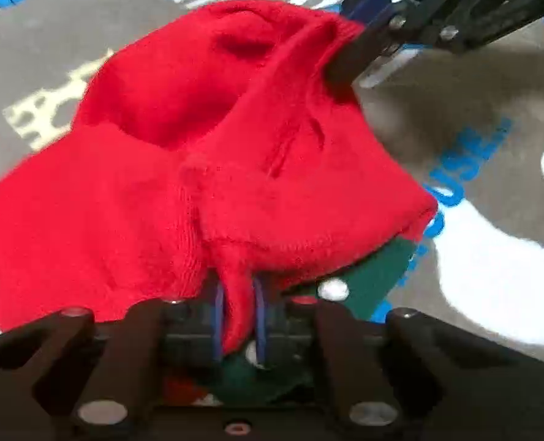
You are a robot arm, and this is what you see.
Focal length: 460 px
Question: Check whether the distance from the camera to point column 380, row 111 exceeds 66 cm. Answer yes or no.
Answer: no

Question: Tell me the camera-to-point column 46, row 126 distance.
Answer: about 32.6 cm

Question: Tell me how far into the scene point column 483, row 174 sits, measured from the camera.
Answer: about 29.0 cm

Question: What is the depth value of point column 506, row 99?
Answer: about 33.7 cm

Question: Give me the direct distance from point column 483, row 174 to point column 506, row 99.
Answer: about 9.6 cm

